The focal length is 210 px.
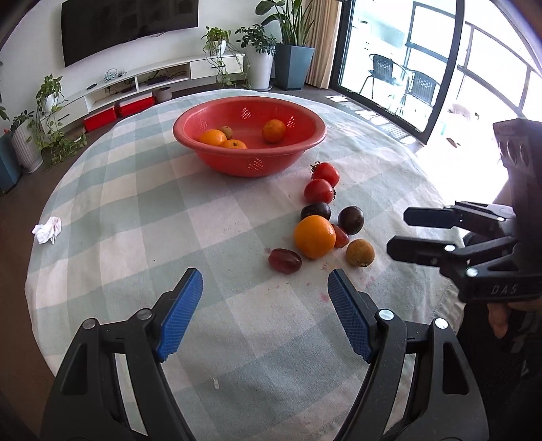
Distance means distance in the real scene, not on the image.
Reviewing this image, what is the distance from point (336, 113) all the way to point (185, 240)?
43.7 centimetres

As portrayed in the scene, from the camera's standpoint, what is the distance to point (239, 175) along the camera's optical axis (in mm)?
251

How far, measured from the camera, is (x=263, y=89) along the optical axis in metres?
1.974

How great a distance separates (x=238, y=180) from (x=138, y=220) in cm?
13.5

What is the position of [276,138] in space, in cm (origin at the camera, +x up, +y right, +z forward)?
(12.4, 1.9, 31.5)

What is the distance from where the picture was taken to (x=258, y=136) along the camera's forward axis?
337mm

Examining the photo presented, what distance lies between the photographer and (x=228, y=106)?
32.1 cm

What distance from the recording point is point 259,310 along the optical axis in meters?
0.162

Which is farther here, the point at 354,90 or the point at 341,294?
the point at 354,90

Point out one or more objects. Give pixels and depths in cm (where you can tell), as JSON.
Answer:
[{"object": "red bowl", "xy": [251, 163], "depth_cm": 22.5}, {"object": "yellow-brown fruit", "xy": [360, 253], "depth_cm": 18.4}, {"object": "crumpled white tissue", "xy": [47, 230]}]

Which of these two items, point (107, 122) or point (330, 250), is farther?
point (107, 122)

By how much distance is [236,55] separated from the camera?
1.552 meters

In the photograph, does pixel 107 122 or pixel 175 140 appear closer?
pixel 175 140

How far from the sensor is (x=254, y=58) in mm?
1682

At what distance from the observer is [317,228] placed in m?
0.184

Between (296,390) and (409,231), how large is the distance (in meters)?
0.226

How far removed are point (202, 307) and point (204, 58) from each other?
6.644 ft

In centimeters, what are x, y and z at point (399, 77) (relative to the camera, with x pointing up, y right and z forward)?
(172.7, 169.1, 174.9)
